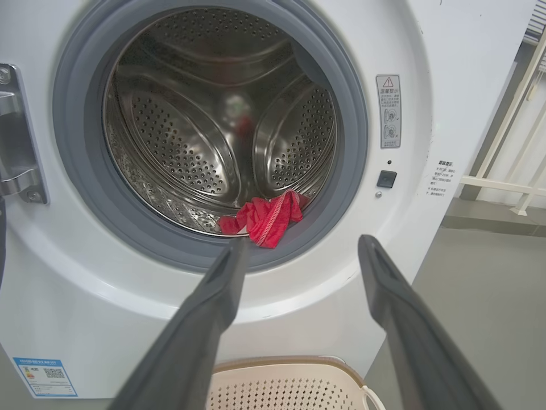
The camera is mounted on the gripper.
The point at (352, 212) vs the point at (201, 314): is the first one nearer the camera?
no

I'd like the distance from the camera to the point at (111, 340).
roughly 0.417 meters

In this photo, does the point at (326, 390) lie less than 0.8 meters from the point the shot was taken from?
yes

